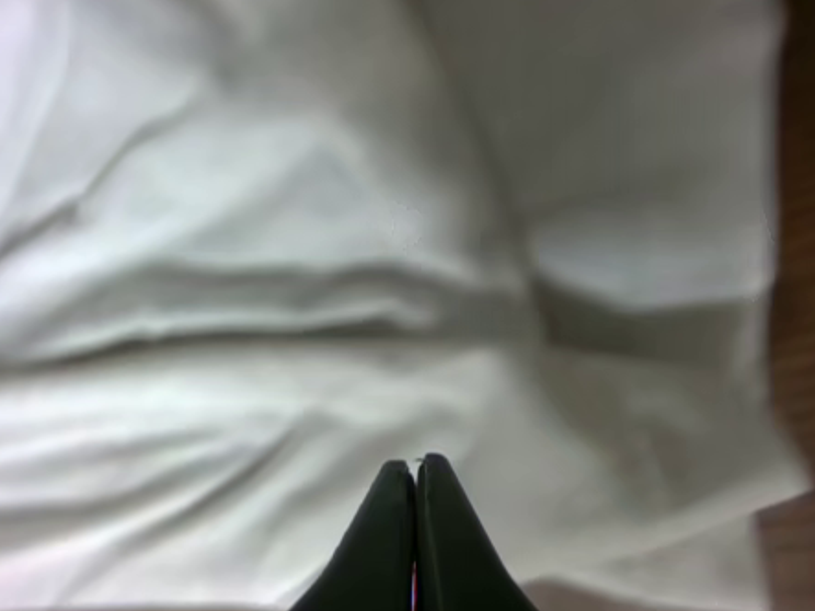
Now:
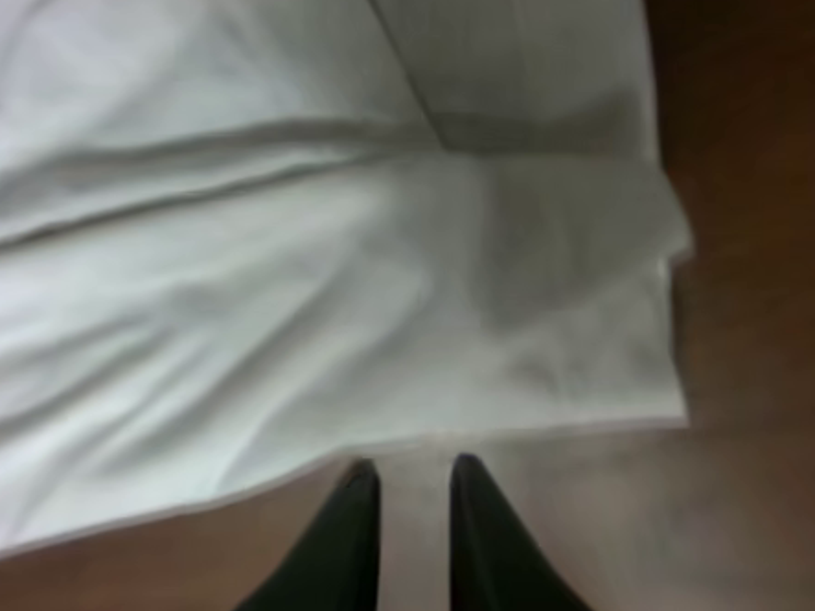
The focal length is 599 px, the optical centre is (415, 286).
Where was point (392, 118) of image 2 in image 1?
[498, 272]
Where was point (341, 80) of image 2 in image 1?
[448, 229]
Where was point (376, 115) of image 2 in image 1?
[481, 267]
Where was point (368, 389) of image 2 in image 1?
hidden
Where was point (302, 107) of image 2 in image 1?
[404, 251]
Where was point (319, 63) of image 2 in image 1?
[427, 211]
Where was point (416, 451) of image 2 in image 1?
hidden
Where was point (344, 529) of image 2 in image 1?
on the gripper
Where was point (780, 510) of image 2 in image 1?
out of view
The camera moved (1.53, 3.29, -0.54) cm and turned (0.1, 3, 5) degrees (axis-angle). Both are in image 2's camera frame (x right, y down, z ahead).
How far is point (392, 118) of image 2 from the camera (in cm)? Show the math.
Match in image 1: (498, 272)
Lens distortion: small
Corrected for the turn = (498, 272) rotated by (-0.1, -3, -5) degrees = (465, 267)
Shift in y = 267 - 118 = 149 px
Pixels from centre = 267 - 286 = -19 px
Depth = (focal length · move down - pixels from centre · move ahead) / shift = (599 · 3.29 - (-19) · (-0.54)) / 149 = (1970.71 - 10.26) / 149 = 1960.45 / 149 = 13.2 cm
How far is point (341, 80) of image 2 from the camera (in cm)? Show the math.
Match in image 1: (448, 229)
Lens distortion: small
Corrected for the turn = (448, 229) rotated by (-0.1, -3, -5) degrees = (412, 229)
Shift in y = 229 - 80 = 149 px
Pixels from centre = 229 - 286 = -57 px
Depth = (focal length · move down - pixels from centre · move ahead) / shift = (599 · 3.29 - (-57) · (-0.54)) / 149 = (1970.71 - 30.78) / 149 = 1939.93 / 149 = 13.0 cm
